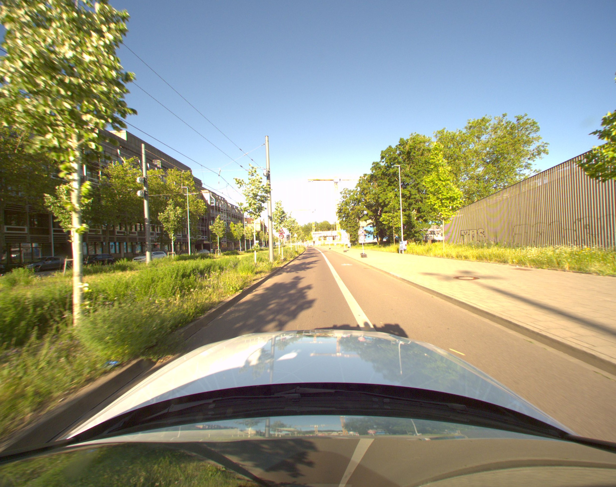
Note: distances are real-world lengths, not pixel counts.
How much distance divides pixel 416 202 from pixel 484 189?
10.9 metres

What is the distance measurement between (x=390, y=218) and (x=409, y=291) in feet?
80.5

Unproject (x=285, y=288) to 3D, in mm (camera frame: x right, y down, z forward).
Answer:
(-961, 1599, 8126)

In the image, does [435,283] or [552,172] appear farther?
[552,172]

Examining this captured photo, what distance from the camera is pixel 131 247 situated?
45833 millimetres

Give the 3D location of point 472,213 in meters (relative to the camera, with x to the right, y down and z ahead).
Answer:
(17.75, -3.13, 25.52)

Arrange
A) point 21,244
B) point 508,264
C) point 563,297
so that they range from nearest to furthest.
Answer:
point 563,297 < point 508,264 < point 21,244

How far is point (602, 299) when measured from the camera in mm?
4743

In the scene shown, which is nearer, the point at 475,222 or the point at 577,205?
the point at 577,205

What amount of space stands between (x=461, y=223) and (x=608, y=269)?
2206cm

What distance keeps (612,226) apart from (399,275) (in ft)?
44.1

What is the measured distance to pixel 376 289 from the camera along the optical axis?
7.53 meters

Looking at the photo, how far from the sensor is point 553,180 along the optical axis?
52.6ft

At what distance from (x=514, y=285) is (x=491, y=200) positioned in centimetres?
2033

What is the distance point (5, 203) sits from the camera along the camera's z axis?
23.9 meters

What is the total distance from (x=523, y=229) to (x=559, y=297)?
18045 mm

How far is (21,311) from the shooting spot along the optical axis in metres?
3.38

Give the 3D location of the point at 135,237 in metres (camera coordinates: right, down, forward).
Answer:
(-34.97, -0.93, 45.64)

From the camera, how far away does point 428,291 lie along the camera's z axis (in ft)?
23.1

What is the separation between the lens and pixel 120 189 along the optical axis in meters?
32.2

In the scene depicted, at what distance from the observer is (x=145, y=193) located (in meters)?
38.2

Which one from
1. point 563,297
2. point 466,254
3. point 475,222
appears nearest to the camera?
point 563,297

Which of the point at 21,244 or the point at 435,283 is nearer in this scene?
the point at 435,283
